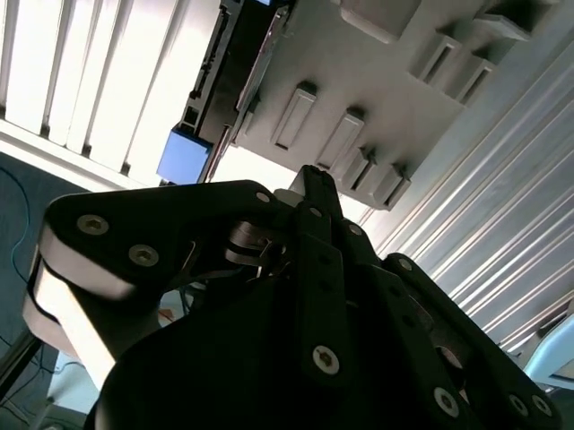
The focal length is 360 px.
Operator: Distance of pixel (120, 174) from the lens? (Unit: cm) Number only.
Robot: 35.9
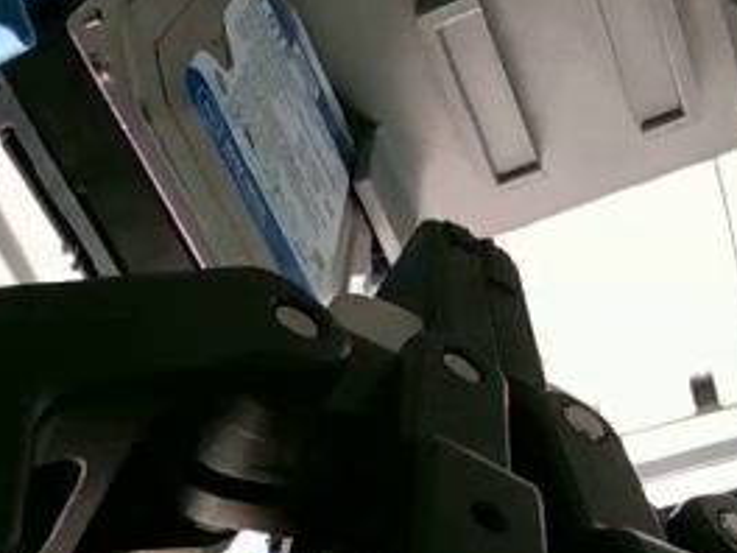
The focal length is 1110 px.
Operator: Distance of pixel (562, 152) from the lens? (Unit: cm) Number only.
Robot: 32.6
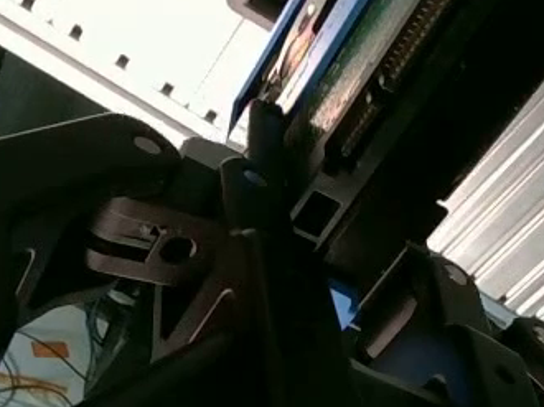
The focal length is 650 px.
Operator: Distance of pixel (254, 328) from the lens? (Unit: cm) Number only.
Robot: 8.6
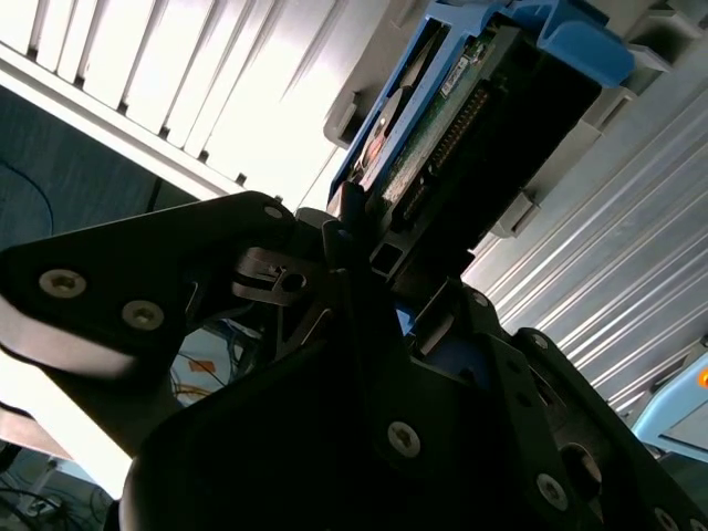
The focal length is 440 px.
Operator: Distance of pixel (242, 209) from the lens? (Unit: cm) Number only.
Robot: 11.1
